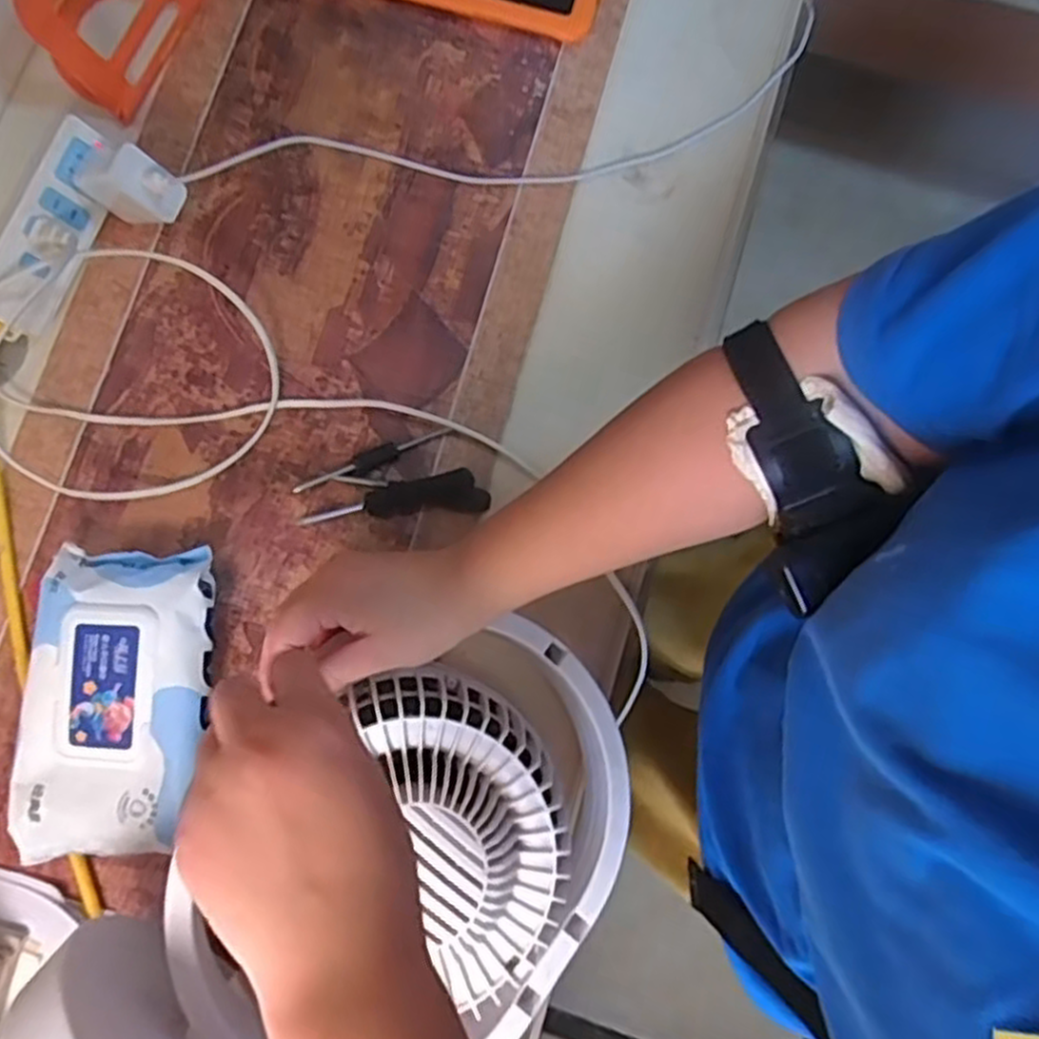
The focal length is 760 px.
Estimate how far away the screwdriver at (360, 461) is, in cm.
54.7
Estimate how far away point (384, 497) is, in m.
0.530
